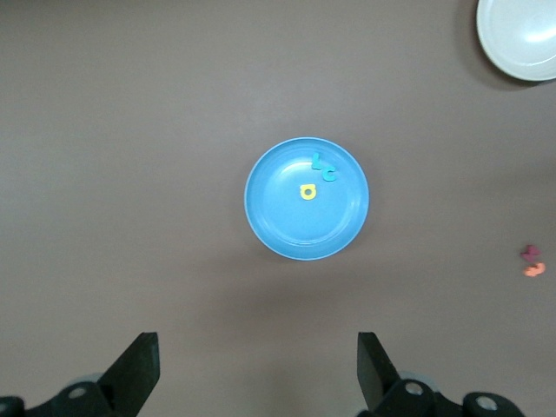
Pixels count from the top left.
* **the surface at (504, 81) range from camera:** 21 inches.
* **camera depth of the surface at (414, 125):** 21 inches.
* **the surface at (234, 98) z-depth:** 21 inches.
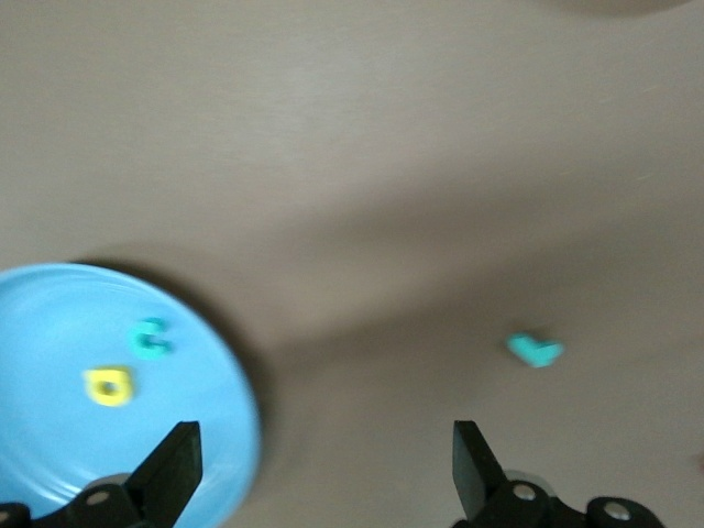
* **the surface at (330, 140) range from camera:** 9 inches.
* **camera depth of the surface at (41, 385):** 11 inches.
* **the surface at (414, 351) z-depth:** 10 inches.
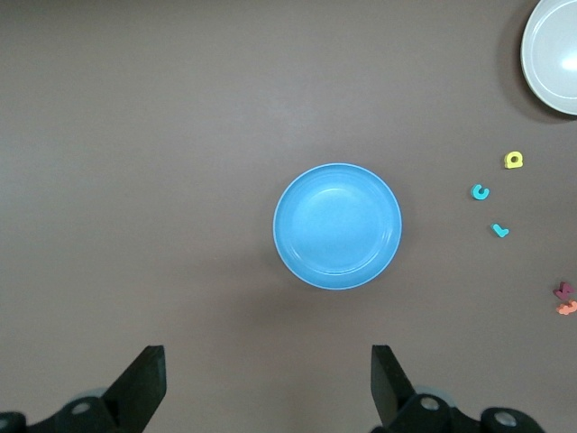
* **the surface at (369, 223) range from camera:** 22 inches.
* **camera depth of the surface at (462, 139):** 21 inches.
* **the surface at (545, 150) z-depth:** 21 inches.
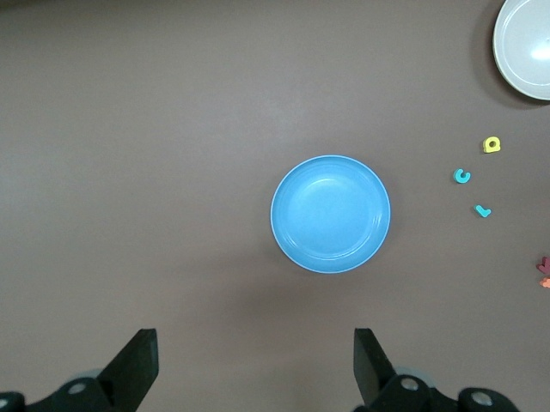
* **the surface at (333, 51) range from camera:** 21 inches.
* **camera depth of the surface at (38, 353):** 24 inches.
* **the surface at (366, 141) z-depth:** 22 inches.
